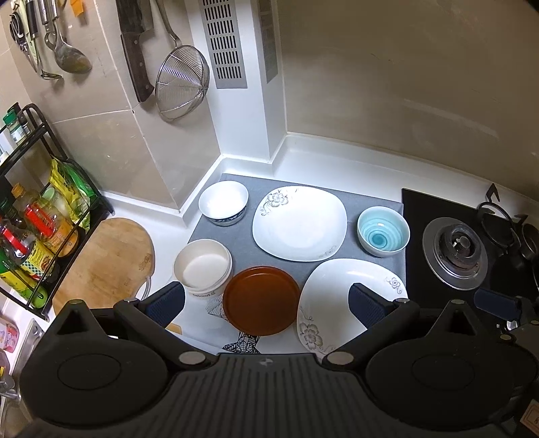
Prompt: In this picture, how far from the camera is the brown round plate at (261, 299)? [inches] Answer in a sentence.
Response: The brown round plate at (261, 299) appears at a camera distance of 18.7 inches.

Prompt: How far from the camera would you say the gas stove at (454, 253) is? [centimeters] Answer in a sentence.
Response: The gas stove at (454, 253) lies at roughly 44.8 centimeters from the camera.

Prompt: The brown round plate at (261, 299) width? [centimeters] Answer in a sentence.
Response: The physical width of the brown round plate at (261, 299) comes out to 14.2 centimeters.

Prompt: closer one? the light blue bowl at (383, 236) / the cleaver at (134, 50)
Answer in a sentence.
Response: Of the two, the light blue bowl at (383, 236) and the cleaver at (134, 50), the one nearest the camera is the cleaver.

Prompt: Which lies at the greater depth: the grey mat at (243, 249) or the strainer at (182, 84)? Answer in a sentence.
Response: As for the grey mat at (243, 249) and the strainer at (182, 84), the farther away is the grey mat.

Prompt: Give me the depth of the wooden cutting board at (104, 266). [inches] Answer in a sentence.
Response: Looking through the camera, the wooden cutting board at (104, 266) is about 21.3 inches away.

